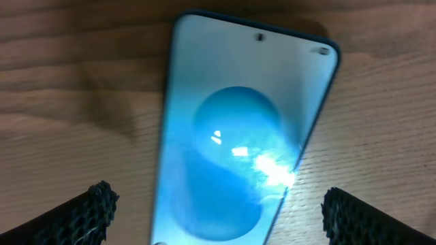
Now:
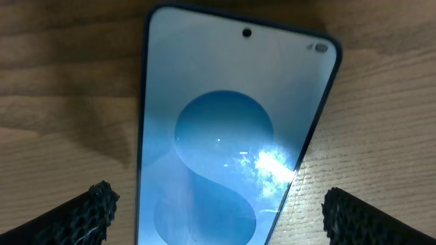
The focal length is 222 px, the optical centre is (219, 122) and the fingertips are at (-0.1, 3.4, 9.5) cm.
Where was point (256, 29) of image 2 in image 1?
[268, 35]
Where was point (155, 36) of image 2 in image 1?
[181, 39]
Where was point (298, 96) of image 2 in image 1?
[302, 93]
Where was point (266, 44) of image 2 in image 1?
[276, 48]
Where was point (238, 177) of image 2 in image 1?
[246, 165]
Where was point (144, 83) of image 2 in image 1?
[167, 79]
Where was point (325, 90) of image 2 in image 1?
[325, 88]
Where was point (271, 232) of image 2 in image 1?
[275, 217]
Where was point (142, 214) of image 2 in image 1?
[160, 198]
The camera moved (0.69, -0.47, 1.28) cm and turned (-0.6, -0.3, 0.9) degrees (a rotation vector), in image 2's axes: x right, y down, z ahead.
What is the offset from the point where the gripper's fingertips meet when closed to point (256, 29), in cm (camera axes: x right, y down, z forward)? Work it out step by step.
Same point in image 1: (268, 35)
Lens distortion: small
Corrected for the turn = (268, 35) rotated by (0.6, 0.3, -0.9) degrees = (268, 31)
Shift in x = 268 - 256 = 12 px
Pixels from centre = 268 - 219 = 49 px
Depth = (focal length · move right - pixels from centre · move ahead) / shift = (222 · 0.69 - 49 · 1.28) / 12 = (153.18 - 62.72) / 12 = 90.46 / 12 = 7.5 cm
Right of the camera = (x - centre x) · depth / focal length = (256 - 219) · 7.5 / 222 = 1.2 cm
Down from the camera = (y - centre y) · depth / focal length = (29 - 122) · 7.5 / 222 = -3.1 cm
Offset = (right, down, depth) - fingertips = (1.2, -3.1, 7.5) - (-0.1, 3.4, 9.5) = (1.3, -6.5, -2.0) cm
Between the fingers? no
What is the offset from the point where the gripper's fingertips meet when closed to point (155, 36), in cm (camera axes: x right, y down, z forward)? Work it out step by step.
Same point in image 1: (181, 39)
Lens distortion: small
Corrected for the turn = (181, 39) rotated by (0.6, 0.3, -0.9) degrees = (181, 37)
Shift in x = 181 - 155 = 26 px
Pixels from centre = 181 - 219 = -38 px
Depth = (focal length · move right - pixels from centre · move ahead) / shift = (222 · 0.69 - (-38) · 1.28) / 26 = (153.18 - (-48.64)) / 26 = 201.82 / 26 = 7.8 cm
Right of the camera = (x - centre x) · depth / focal length = (155 - 219) · 7.8 / 222 = -2.2 cm
Down from the camera = (y - centre y) · depth / focal length = (36 - 122) · 7.8 / 222 = -3.0 cm
Offset = (right, down, depth) - fingertips = (-2.2, -3.0, 7.8) - (-0.1, 3.4, 9.5) = (-2.1, -6.4, -1.7) cm
Between the fingers? no
